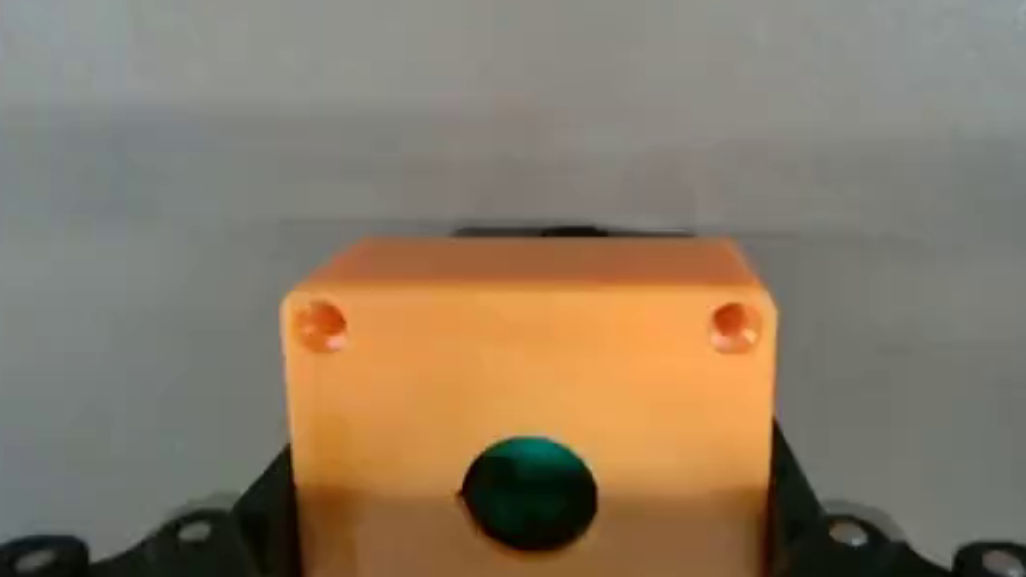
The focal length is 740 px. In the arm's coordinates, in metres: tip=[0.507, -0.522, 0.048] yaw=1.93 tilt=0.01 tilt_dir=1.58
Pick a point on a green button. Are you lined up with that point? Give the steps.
Green button: at (528, 495)
Where the gripper would land: (548, 434)
Offset right in the image ≈ -0.001 m
Offset up in the image ≈ 0.006 m (measured in the arm's xy plane; from this camera angle, the point appears below the landing spot)
Image right, in the arm's axes = (cos(yaw), sin(yaw)) = (cos(1.93), sin(1.93)) = (-0.352, 0.936)
Image up, in the arm's axes = (-sin(yaw), cos(yaw)) = (-0.936, -0.352)
Move = offset right × image right + offset up × image up = -0.001 × (-0.352, 0.936) + 0.006 × (-0.936, -0.352) = (-0.005, -0.003) m
Goal = tip + move = (0.507, -0.522) + (-0.005, -0.003) = (0.502, -0.525) m
Length of the move = √((-0.005)² + (-0.003)²) = 0.006 m
Lined up (within 0.02 m)? 0.006 < 0.02, so yes
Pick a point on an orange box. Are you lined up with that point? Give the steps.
Orange box: at (528, 396)
Where the gripper would land: (548, 434)
Offset right in the image ≈ 0.000 m
Offset up in the image ≈ 0.025 m
Image right, in the arm's axes = (cos(yaw), sin(yaw)) = (cos(1.93), sin(1.93)) = (-0.352, 0.936)
Image up, in the arm's axes = (-sin(yaw), cos(yaw)) = (-0.936, -0.352)
Move = offset right × image right + offset up × image up = 0.000 × (-0.352, 0.936) + 0.025 × (-0.936, -0.352) = (-0.023, -0.009) m
Goal = tip + move = (0.507, -0.522) + (-0.023, -0.009) = (0.484, -0.531) m
Length of the move = √((-0.023)² + (-0.009)²) = 0.025 m
Lined up (within 0.02 m)? 0.025 ≥ 0.02, so no
